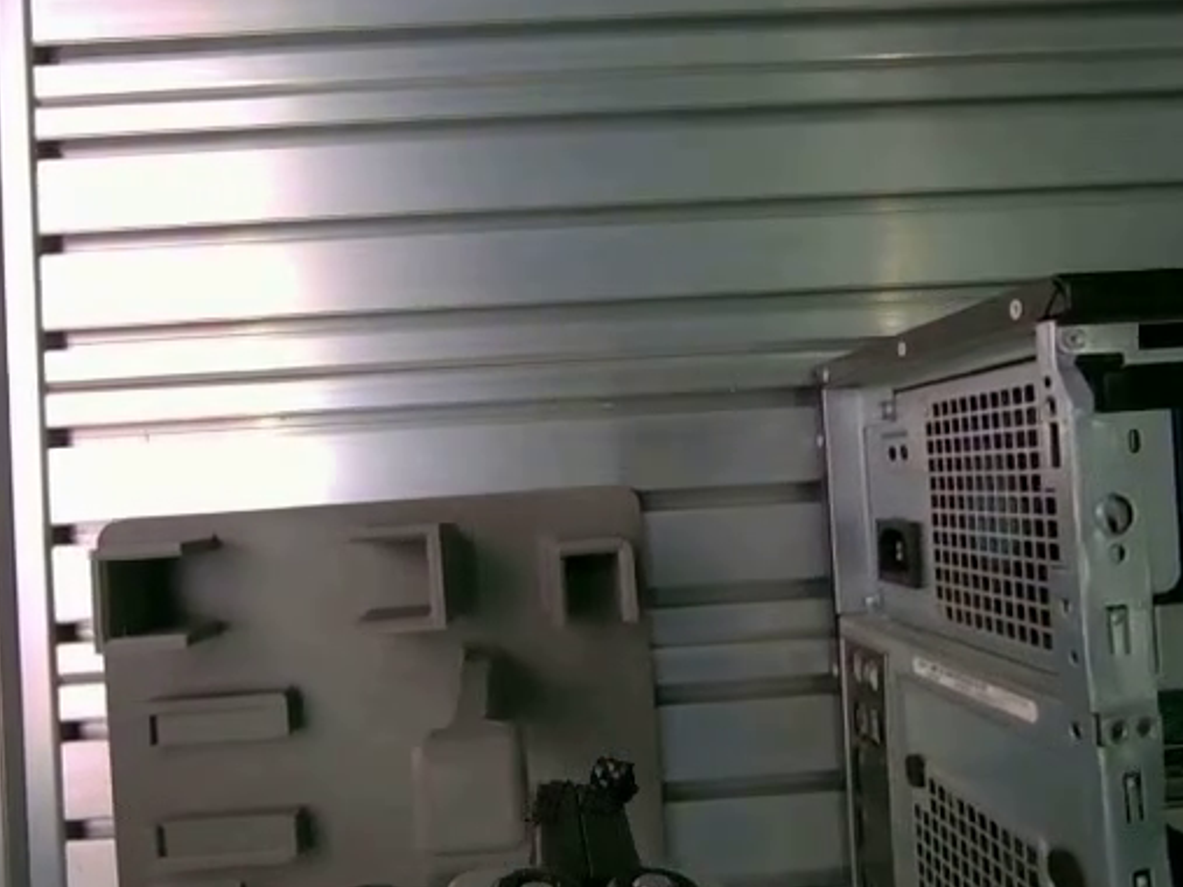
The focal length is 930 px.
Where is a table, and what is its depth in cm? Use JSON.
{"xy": [479, 194], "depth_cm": 38.2}
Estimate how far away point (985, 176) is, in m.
0.39
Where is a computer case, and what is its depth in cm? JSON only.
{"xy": [990, 661], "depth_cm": 26.9}
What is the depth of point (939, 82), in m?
0.39
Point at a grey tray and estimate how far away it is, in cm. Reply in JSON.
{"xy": [362, 685], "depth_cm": 36.7}
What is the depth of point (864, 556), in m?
0.37
